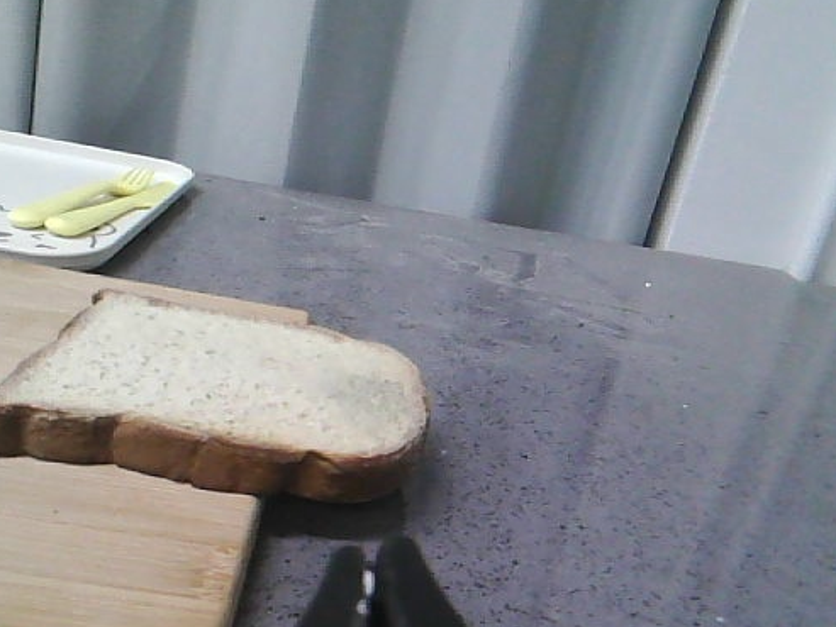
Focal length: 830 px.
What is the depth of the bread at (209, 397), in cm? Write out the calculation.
Real span ≈ 13.7 cm
Edges: (15, 368), (426, 431)
Apparent span = sqrt((426 - 15)^2 + (431 - 368)^2) = 416 px
Depth = focal length * real span / apparent span = 830 * 13.7 / 416 = 27.3 cm
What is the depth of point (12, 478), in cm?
24.6
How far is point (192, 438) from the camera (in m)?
0.254
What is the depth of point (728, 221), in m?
0.724
